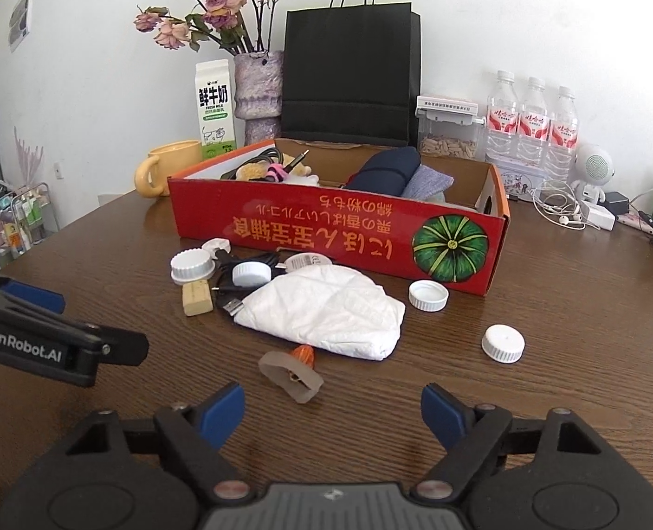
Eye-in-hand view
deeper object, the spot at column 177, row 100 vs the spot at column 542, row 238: spot at column 177, row 100
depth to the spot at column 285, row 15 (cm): 64.2
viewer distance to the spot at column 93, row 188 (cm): 119.6
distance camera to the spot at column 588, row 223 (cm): 44.3
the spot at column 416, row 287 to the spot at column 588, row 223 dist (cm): 41.4
